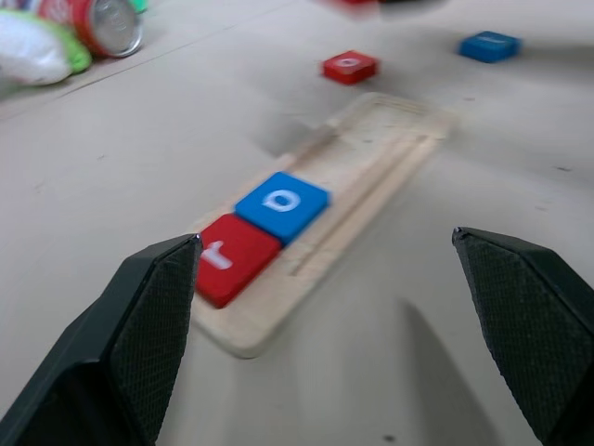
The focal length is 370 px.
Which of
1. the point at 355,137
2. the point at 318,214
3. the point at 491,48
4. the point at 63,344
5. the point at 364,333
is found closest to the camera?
the point at 63,344

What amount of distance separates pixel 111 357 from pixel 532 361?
0.077 m

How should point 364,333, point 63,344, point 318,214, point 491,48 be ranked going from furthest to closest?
point 491,48 > point 318,214 > point 364,333 > point 63,344

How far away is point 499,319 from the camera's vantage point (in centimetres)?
8.2

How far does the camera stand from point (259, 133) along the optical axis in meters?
0.220

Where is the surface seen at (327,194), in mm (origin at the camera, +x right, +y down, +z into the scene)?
(12, -12, 158)

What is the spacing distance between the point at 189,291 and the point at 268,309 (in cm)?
4.2

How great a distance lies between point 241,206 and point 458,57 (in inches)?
8.59

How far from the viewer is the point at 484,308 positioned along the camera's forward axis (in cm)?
8.8

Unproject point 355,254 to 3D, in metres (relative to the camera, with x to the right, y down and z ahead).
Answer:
(0.022, 0.012, 0.146)

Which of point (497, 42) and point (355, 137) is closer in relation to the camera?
point (355, 137)

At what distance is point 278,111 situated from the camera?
0.775 feet

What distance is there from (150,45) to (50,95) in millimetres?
114

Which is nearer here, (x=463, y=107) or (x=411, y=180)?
(x=411, y=180)

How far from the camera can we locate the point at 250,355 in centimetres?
12.1

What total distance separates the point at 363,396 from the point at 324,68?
226mm

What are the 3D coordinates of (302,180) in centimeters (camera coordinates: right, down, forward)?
(0.2, -1.9, 16.5)

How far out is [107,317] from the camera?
0.204 ft

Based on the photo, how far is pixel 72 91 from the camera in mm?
305

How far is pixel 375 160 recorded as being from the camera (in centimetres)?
18.7

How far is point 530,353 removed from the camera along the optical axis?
0.232ft

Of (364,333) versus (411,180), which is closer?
(364,333)

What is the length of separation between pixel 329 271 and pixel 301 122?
0.116 metres
